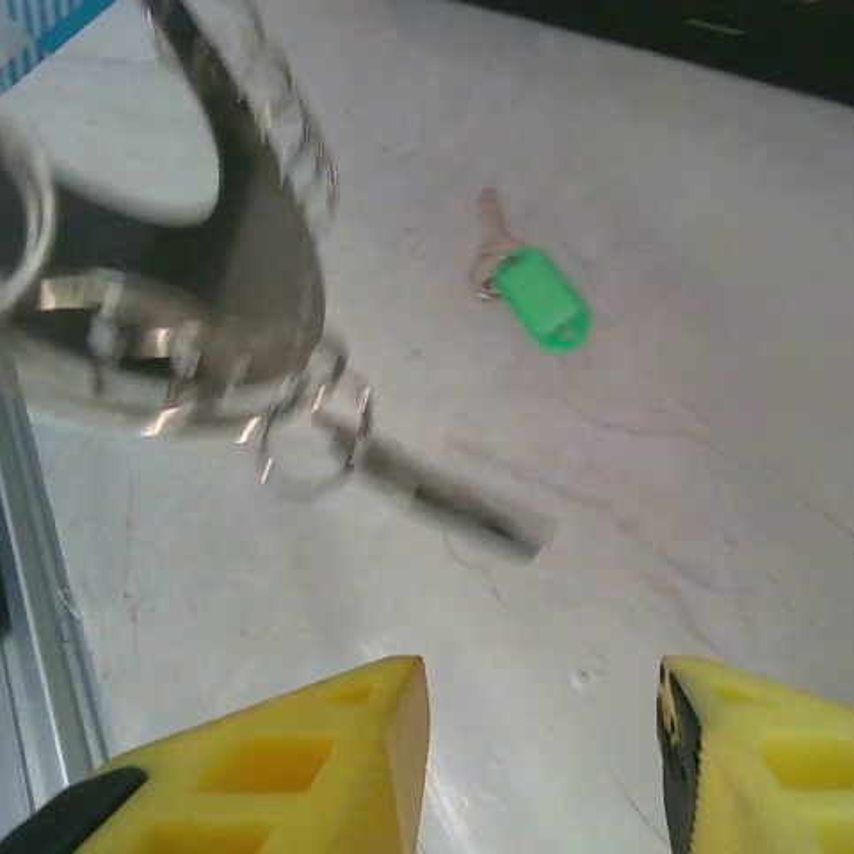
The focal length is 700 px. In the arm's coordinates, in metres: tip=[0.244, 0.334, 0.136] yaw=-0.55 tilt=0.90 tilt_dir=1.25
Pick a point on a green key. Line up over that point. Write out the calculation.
Green key: pixel (543, 298)
Spot straight below the gripper: (659, 714)
Gap right in the picture ≈ -0.030 m
Gap up in the picture ≈ 0.142 m
Picture right, in the arm's axes = (cos(yaw), sin(yaw)) = (cos(-0.55), sin(-0.55)) = (0.853, -0.523)
Picture up, in the arm's axes = (-sin(yaw), cos(yaw)) = (0.523, 0.853)
Move = gap right × picture right + gap up × picture up = -0.030 × (0.853, -0.523) + 0.142 × (0.523, 0.853) = (0.049, 0.137) m
New position = tip + move = (0.244, 0.334) + (0.049, 0.137) = (0.293, 0.471) m
Length of the move = √(0.049² + 0.137²) = 0.145 m
Already lined up (within 0.02 m)? 0.145 ≥ 0.02, so no
